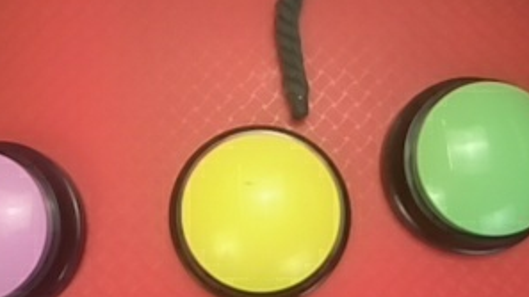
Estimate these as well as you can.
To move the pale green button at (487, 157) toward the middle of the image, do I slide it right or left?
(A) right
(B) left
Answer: B
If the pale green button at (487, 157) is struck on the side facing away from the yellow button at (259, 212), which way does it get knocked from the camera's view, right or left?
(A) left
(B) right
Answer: A
